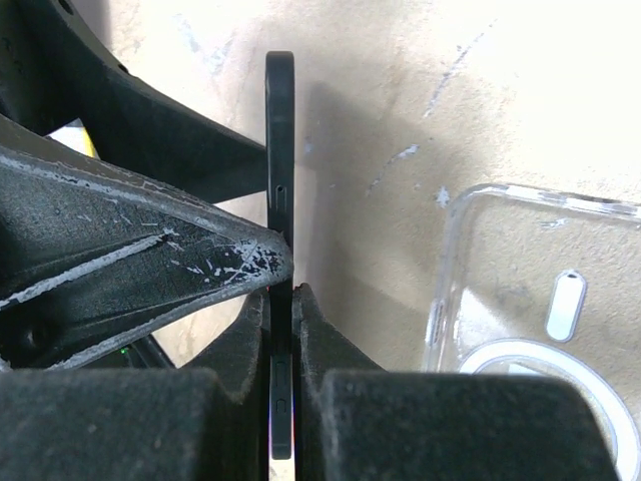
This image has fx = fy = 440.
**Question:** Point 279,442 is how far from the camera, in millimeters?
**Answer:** 112 millimeters

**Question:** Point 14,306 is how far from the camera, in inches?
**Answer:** 4.3 inches

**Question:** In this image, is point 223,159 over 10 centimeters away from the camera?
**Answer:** yes

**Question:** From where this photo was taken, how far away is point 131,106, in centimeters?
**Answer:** 16.8 centimeters

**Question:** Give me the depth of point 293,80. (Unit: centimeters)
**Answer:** 11.3 centimeters

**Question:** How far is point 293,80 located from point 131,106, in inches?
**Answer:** 3.5 inches

